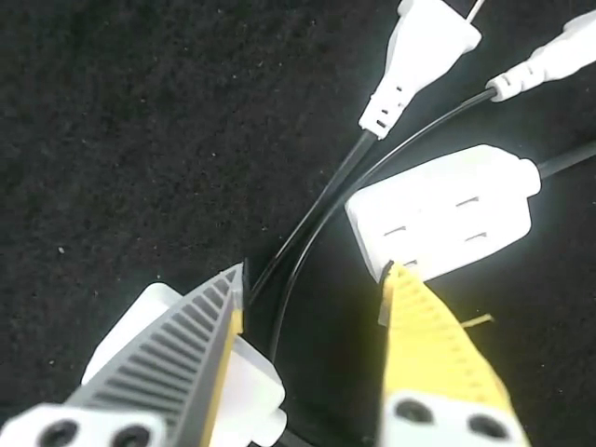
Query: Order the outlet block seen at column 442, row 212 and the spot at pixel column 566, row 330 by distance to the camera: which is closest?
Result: The outlet block seen at column 442, row 212.
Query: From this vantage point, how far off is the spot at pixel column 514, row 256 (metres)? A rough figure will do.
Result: 0.14 m.
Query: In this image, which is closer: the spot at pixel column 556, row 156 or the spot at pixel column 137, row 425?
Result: The spot at pixel column 137, row 425.
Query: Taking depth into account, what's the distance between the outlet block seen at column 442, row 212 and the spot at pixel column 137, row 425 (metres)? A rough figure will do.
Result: 0.09 m.
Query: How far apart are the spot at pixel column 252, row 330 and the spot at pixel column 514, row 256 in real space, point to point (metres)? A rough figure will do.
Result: 0.09 m.
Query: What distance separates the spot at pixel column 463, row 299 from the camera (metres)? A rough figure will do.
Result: 0.14 m.
